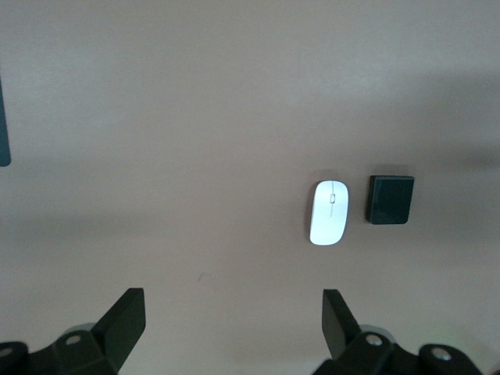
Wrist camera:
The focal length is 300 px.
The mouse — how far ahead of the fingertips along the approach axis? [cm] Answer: 33.0 centimetres
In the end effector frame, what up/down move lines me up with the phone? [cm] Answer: Up 1.4 centimetres
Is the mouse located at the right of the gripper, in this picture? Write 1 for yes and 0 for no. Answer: 1
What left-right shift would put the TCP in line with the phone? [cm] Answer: Right 24.4 centimetres
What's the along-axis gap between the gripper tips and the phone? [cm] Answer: 35.6 centimetres
